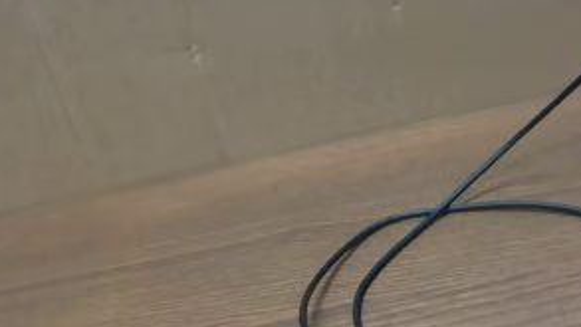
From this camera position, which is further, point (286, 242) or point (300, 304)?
point (286, 242)

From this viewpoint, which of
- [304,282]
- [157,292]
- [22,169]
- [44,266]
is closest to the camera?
[304,282]

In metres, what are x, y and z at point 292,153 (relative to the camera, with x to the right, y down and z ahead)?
(0.002, -0.010, 0.640)

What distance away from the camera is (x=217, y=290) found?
0.460 meters

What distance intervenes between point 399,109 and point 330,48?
89mm

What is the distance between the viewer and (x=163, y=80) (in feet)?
2.069

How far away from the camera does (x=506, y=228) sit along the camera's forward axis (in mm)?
431

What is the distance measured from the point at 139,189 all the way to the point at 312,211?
0.226 metres

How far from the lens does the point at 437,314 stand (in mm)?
376

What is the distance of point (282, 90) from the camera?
2.046ft

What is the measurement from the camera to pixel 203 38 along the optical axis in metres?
0.610

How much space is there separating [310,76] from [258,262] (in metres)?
0.213

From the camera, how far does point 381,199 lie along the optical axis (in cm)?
51.1

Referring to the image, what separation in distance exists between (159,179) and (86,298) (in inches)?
7.80

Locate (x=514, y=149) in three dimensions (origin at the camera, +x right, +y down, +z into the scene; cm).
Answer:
(18.1, -1.1, 52.6)

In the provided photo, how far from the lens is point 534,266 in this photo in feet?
1.282

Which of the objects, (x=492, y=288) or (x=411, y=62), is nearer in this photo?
(x=492, y=288)

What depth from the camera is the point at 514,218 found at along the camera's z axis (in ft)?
1.447

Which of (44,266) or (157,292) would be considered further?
(44,266)

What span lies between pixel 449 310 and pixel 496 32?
0.996 feet

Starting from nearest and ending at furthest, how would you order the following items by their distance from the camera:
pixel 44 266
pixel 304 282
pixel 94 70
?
pixel 304 282
pixel 44 266
pixel 94 70

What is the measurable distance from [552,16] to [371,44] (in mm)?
158

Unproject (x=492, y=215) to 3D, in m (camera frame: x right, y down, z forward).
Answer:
(0.141, 0.036, 0.453)
